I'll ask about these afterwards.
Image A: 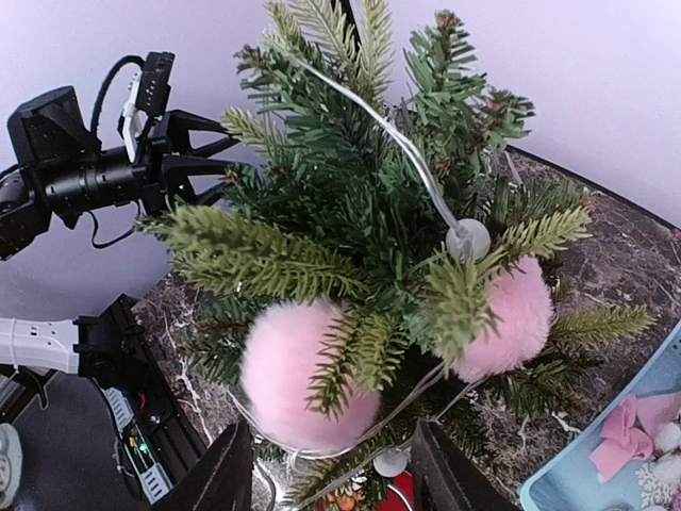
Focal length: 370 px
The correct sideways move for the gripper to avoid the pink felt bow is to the left.
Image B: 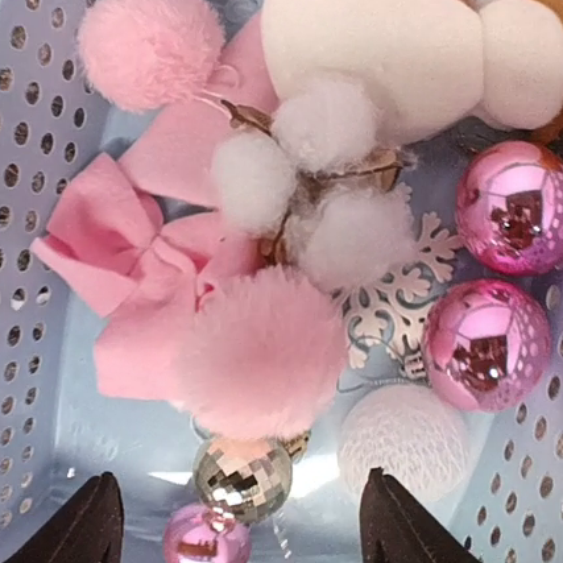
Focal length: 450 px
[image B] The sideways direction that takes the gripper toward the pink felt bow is left.
